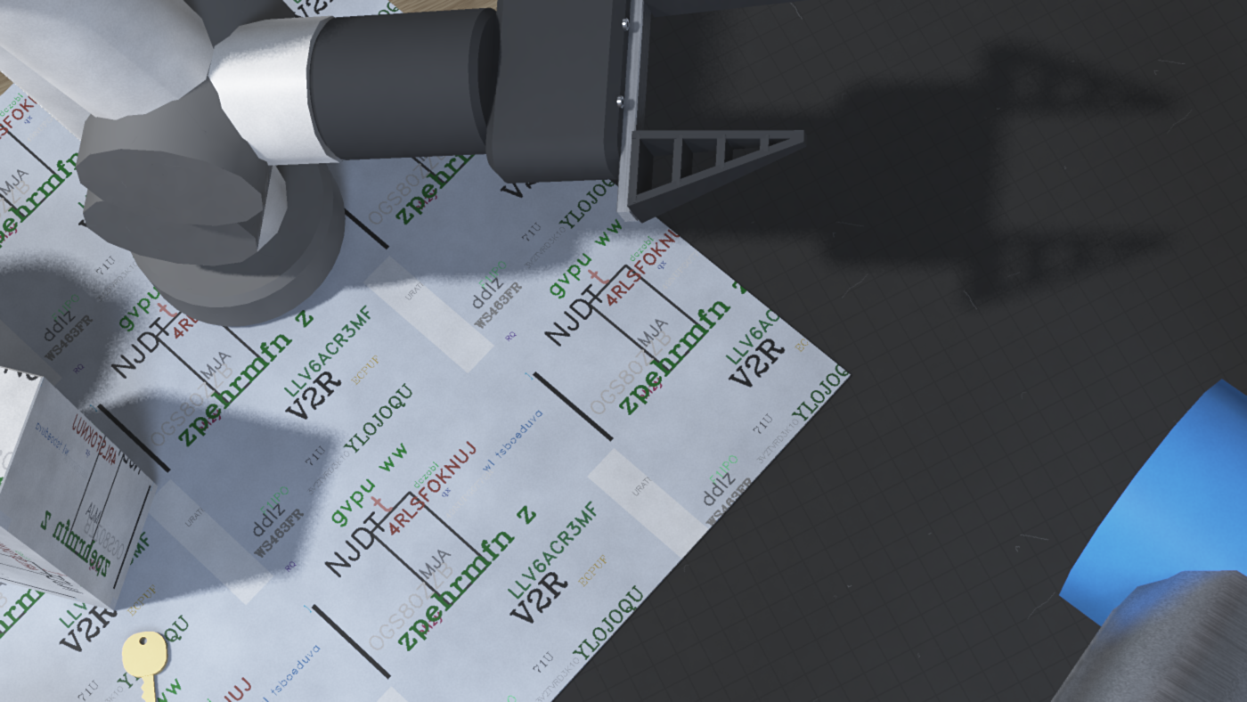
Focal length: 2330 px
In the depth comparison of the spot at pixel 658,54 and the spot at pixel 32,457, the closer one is the spot at pixel 32,457.
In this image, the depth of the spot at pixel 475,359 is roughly 1152 millimeters.
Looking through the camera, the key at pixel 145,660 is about 1115 millimeters away.
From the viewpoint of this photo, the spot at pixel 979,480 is 1105 millimeters away.
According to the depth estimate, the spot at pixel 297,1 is 1232 millimeters from the camera.
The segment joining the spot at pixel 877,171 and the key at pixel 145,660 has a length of 431 millimeters.
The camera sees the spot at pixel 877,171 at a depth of 1165 millimeters.
